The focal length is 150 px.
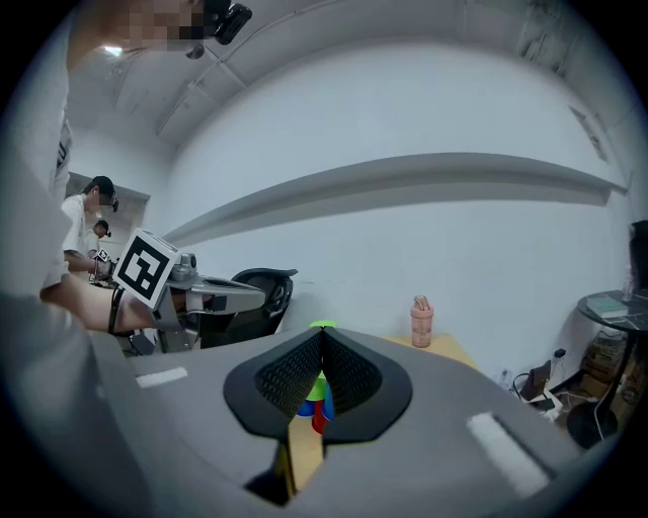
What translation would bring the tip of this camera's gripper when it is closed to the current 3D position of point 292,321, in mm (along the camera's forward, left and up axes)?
(685, 174, -314)

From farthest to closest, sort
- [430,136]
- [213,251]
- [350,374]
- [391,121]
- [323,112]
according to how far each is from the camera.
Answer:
1. [213,251]
2. [323,112]
3. [391,121]
4. [430,136]
5. [350,374]

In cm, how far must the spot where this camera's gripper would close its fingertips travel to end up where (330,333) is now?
1.4

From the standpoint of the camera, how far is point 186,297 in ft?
0.45

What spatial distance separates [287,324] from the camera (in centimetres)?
80.1

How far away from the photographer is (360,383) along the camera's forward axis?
0.07 m

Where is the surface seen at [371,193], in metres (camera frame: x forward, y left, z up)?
(0.707, -0.227, 0.300)

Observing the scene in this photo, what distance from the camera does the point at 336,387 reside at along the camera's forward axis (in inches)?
3.34

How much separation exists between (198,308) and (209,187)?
1.26m

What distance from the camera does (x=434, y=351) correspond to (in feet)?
1.33

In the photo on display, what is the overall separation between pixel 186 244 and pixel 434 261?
211.4 cm

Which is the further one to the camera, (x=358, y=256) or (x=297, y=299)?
(x=297, y=299)

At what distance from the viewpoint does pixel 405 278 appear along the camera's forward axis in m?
0.62

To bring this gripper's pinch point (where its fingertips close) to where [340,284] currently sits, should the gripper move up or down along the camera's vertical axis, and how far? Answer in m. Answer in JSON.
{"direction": "down", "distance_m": 0.092}

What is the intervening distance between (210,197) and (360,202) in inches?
41.94

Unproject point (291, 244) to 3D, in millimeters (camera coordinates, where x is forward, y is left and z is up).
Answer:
(838, 188, 57)

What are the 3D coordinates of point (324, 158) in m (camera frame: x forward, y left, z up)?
(0.627, 0.002, 0.438)

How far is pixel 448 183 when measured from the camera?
57.9 cm

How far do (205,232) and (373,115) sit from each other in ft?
5.04

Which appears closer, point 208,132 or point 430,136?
point 430,136

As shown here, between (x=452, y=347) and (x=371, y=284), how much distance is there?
41.3 cm

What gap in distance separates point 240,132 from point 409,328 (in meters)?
1.70

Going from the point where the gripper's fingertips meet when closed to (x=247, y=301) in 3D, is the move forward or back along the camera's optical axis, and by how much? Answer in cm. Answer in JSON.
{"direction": "forward", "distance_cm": 7.1}

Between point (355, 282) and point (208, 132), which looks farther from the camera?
point (208, 132)

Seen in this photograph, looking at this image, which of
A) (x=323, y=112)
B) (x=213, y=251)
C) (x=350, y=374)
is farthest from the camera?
(x=213, y=251)

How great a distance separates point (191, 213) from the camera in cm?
104.1

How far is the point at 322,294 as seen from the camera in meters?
0.75
